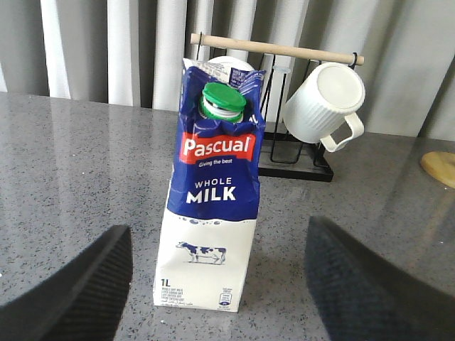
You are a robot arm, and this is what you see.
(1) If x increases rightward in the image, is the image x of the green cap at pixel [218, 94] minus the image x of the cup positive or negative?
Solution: negative
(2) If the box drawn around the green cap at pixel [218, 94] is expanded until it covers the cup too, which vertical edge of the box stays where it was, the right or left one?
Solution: left
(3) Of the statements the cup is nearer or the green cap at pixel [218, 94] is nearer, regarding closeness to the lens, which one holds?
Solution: the green cap is nearer
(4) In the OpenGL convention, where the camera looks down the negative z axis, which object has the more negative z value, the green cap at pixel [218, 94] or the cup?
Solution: the cup
